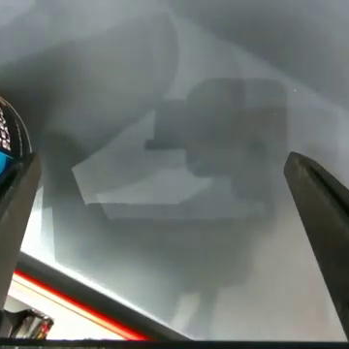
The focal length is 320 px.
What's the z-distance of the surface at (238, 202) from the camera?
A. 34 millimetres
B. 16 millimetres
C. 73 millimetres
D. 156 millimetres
D
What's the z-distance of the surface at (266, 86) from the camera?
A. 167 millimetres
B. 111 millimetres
A
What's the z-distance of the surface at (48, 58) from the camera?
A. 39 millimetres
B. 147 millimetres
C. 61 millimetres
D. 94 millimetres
B
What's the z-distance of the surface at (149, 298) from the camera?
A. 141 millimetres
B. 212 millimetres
A
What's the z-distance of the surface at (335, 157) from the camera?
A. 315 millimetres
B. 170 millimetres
B
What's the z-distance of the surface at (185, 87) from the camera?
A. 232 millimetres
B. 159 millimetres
B
